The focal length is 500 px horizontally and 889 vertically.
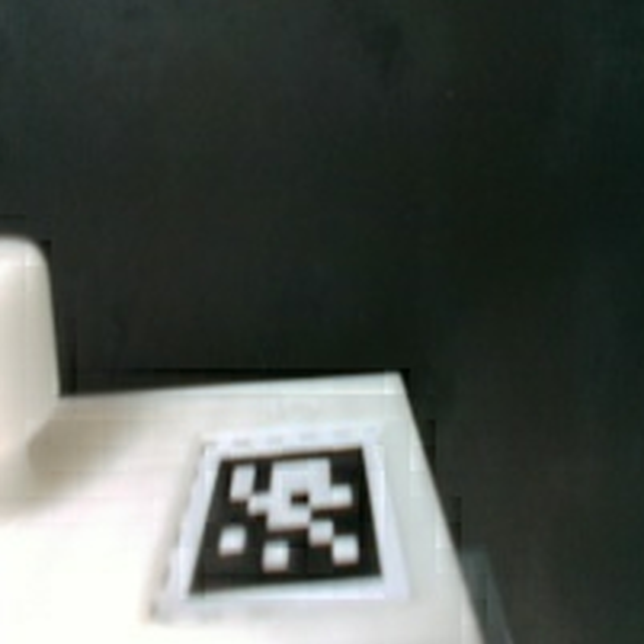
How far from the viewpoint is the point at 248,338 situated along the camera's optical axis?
0.092 metres

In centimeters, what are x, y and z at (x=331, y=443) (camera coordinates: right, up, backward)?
(0.1, -1.0, -7.4)

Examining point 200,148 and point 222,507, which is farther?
point 200,148

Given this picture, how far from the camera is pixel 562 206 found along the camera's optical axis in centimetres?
9.4

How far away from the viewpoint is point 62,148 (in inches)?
3.40

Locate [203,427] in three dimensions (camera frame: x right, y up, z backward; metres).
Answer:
(-0.018, -0.009, -0.077)

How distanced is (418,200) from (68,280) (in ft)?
0.202

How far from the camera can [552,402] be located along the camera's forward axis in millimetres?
98

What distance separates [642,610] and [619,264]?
0.043 metres

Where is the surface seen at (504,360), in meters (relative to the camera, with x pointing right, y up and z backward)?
(0.035, -0.004, -0.097)

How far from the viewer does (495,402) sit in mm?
97

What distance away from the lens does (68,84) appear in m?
0.085

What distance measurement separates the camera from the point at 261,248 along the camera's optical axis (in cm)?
9.1

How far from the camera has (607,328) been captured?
97mm

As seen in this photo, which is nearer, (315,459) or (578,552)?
(315,459)

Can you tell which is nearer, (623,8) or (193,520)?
(193,520)

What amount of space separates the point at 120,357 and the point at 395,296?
0.163 feet

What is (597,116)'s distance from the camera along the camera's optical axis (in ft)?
0.302

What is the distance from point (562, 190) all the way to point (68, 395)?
92mm
